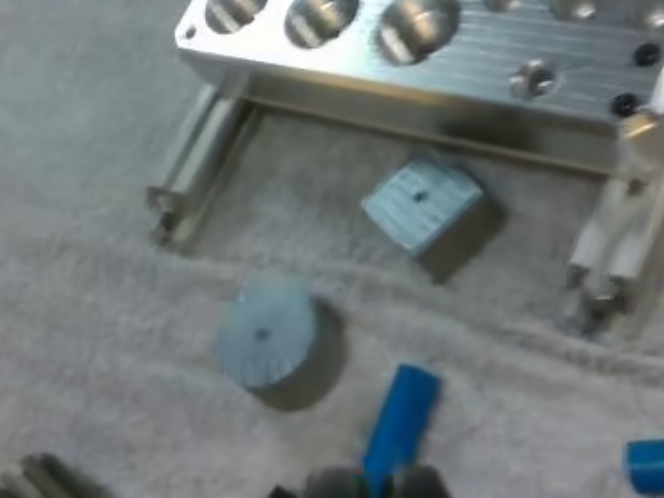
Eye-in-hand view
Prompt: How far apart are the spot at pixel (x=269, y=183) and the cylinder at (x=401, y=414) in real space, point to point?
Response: approx. 15.5 cm

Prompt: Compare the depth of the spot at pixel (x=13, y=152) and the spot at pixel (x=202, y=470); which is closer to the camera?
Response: the spot at pixel (x=202, y=470)

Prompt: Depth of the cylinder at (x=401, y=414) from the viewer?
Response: approx. 43.0 cm

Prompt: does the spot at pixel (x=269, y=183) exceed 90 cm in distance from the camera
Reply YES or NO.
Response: NO

